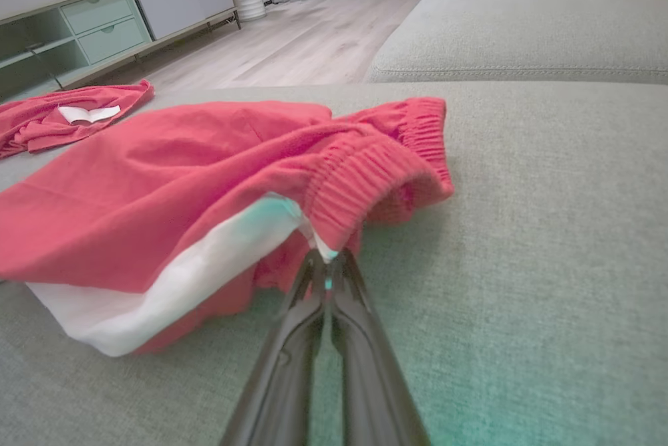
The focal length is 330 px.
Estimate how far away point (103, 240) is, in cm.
13.5
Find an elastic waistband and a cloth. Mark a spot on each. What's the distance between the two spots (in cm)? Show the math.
Elastic waistband: at (364, 186), depth: about 10.2 cm
Cloth: at (130, 191), depth: about 15.7 cm
Difference in the image plane: about 10.6 cm
Depth difference = 15.7 - 10.2 = 5.5 cm
Distance = sqrt(difference in the image plane^2 + depth difference^2) = sqrt(10.6^2 + 5.5^2) = 11.9 cm
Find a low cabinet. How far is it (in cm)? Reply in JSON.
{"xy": [63, 31], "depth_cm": 163.8}
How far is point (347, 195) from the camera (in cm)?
10.2
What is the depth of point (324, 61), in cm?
170.6
